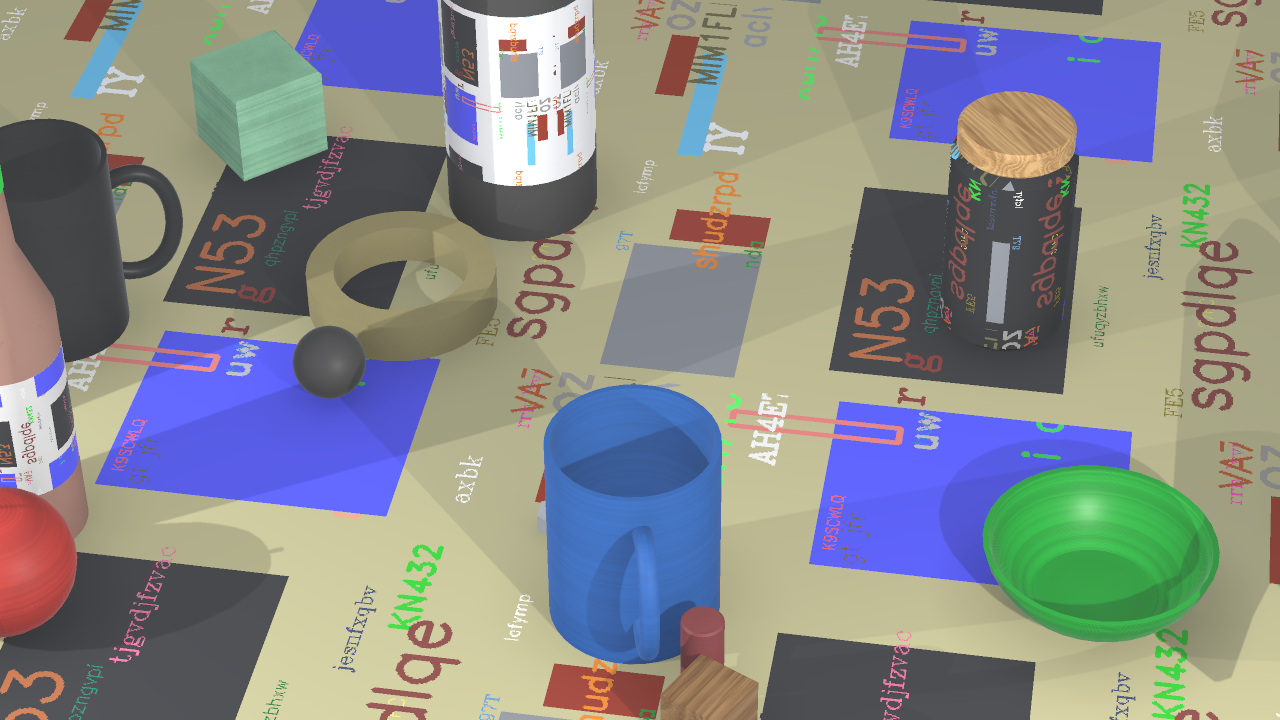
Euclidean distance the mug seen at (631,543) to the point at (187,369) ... 0.3 meters.
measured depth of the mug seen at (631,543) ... 1.5 meters.
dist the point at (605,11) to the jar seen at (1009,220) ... 0.4 meters.
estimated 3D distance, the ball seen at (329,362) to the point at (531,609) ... 0.2 meters.
